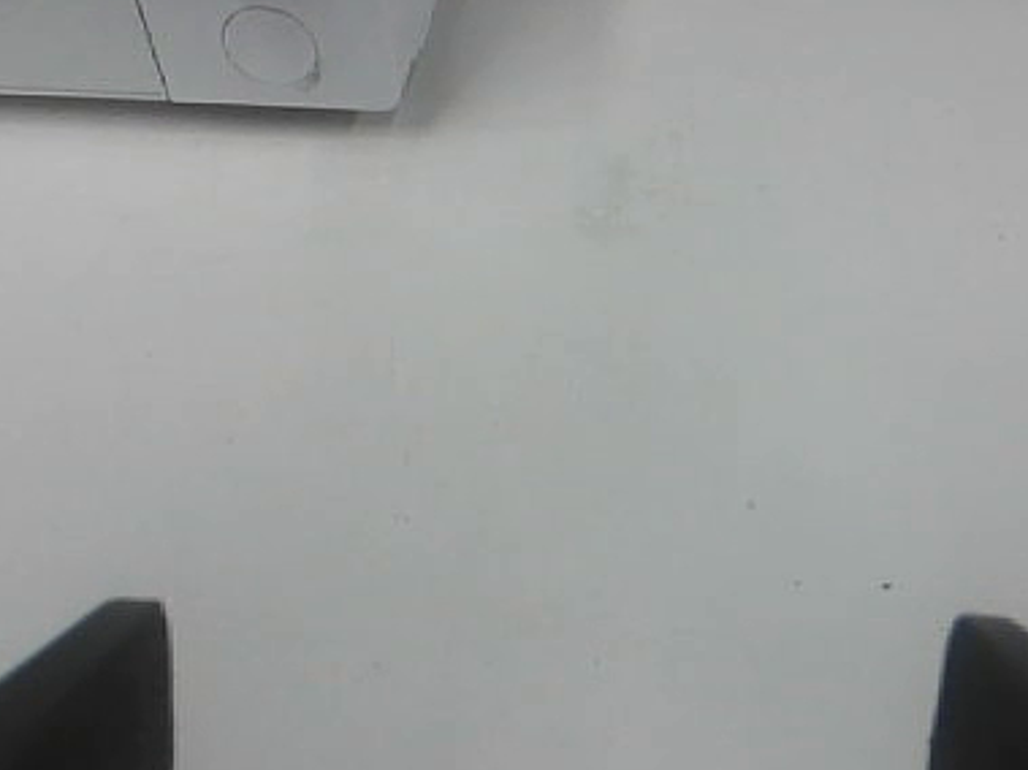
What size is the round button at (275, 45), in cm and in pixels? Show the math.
Actual size ≈ 3.4 cm
Edges: (225, 39), (316, 51)
Size in pixels = √((316 − 225)² + (51 − 39)²) = 92 px
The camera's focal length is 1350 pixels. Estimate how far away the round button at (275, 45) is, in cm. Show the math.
Depth = focal length × actual size ÷ size in pixels = 1350 × 3.4 ÷ 92 = 49.9 cm
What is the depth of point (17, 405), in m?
0.460
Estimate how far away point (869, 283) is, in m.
0.483
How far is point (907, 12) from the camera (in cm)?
58.6
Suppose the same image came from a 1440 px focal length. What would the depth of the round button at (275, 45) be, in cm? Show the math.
Depth = focal length × actual size ÷ size in pixels = 1440 × 3.4 ÷ 92 = 53.2 cm
